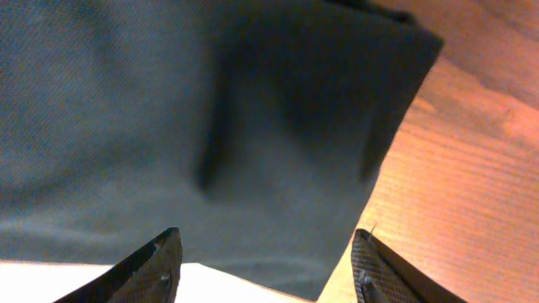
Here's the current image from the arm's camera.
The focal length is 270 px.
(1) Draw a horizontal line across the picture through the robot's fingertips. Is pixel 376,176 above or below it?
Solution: above
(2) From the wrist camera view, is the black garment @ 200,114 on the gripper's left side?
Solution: yes
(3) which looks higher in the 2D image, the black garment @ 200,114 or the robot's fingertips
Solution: the black garment @ 200,114
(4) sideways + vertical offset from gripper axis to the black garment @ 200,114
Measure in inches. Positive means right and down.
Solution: [-1.3, -1.2]
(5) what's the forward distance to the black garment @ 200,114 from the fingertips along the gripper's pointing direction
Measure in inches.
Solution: 2.4
